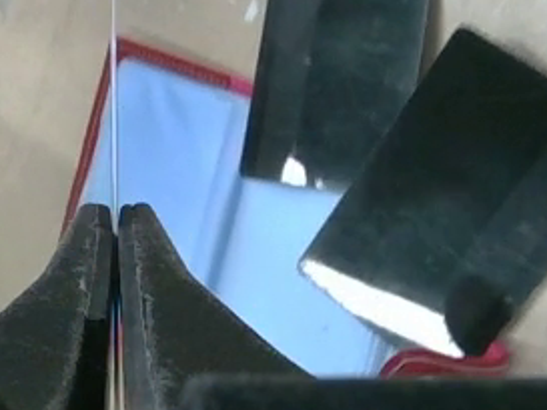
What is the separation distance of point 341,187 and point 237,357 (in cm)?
18.5

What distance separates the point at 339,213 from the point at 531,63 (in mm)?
66

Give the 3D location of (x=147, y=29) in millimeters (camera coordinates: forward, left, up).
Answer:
(325, 48, 67)

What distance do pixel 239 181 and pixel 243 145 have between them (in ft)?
0.039

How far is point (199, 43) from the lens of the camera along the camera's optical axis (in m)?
0.310

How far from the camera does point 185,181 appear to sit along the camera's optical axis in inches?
12.10

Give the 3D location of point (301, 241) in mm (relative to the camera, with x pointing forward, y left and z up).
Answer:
(275, -7, -11)

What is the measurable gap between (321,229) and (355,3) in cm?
6.9

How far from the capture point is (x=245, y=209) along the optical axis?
28.9 centimetres

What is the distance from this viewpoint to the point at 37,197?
1.220 ft

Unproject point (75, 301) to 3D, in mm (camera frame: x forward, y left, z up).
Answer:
(97, 22, -11)

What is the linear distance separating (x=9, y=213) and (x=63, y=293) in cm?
30.2

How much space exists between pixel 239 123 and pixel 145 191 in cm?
5.2

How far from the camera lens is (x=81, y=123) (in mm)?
351

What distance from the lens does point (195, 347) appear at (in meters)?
0.085

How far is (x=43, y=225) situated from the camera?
1.219 feet

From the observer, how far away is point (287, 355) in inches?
11.05

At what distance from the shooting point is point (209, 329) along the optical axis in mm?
91
